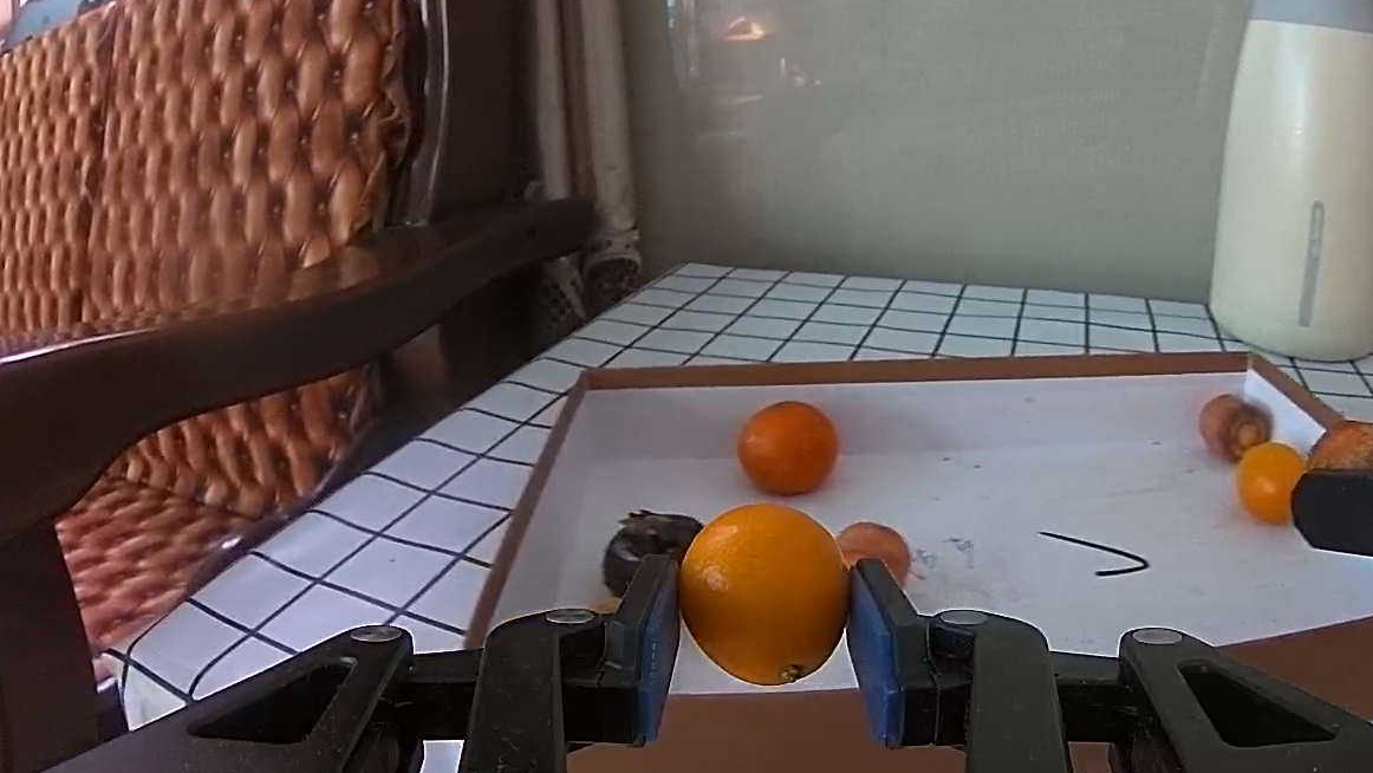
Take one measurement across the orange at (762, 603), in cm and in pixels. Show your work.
True span ≈ 3.1 cm
Edges: (762, 504), (762, 684)
Span in the image = 684 - 504 = 180 px
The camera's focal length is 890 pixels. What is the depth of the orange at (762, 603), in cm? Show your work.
Distance = focal length · true span / span in the image = 890 · 3.1 / 180 = 15.3 cm
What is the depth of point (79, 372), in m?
0.302
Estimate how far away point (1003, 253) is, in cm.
70.6
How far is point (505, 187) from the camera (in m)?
0.703
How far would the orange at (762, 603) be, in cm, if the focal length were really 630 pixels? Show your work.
Distance = focal length · true span / span in the image = 630 · 3.1 / 180 = 10.8 cm
